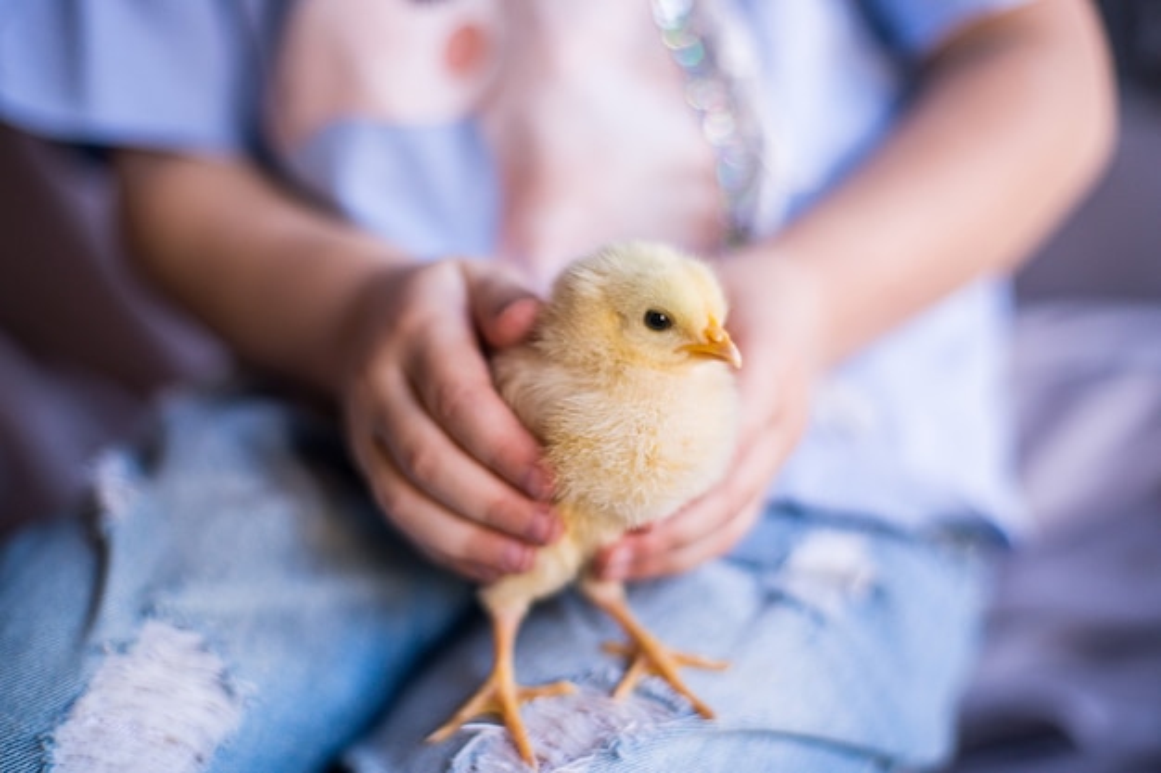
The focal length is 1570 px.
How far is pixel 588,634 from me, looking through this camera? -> Roughly 0.333 metres from the viewpoint.
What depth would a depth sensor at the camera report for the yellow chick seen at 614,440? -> It's 0.294 metres away.
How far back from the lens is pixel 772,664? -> Close to 0.330 metres.
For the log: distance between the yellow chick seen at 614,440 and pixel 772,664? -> The distance is about 0.069 metres.
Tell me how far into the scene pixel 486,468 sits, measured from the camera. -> Looks like 0.309 metres.
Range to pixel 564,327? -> About 0.297 metres.
